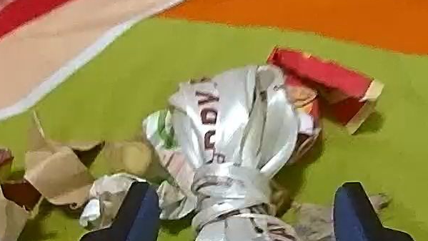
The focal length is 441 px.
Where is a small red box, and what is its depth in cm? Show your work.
Location: (323, 82)
Edge pixels: (270, 55), (370, 109)
Apparent size = √((370 − 270)² + (109 − 55)²) = 114 px
Physical size ≈ 4.6 cm
Depth = focal length × physical size ÷ apparent size = 441 × 4.6 ÷ 114 = 17.8 cm
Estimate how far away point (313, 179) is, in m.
0.163
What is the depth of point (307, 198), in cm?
15.7
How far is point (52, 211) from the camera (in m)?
0.168
